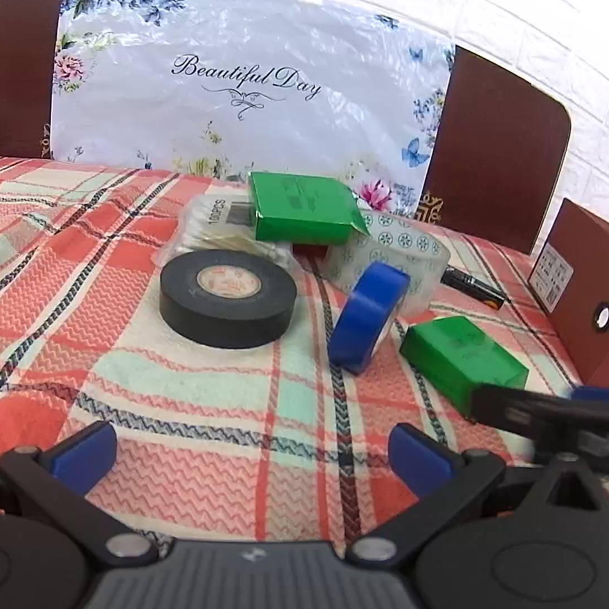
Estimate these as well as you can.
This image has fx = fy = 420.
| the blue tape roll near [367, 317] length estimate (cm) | 5.2 |
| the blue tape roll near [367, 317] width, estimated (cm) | 2.1 |
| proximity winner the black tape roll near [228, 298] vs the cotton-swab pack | black tape roll |
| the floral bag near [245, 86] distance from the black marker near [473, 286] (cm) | 30.8 |
